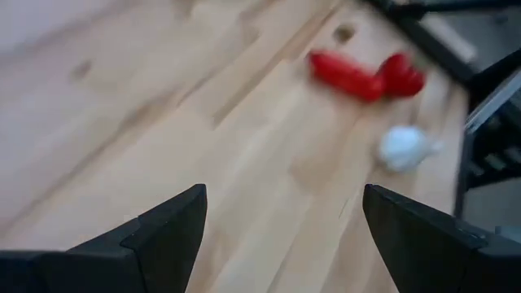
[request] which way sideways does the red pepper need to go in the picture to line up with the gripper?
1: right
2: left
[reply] 2
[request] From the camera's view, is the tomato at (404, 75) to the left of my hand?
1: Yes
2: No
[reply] 2
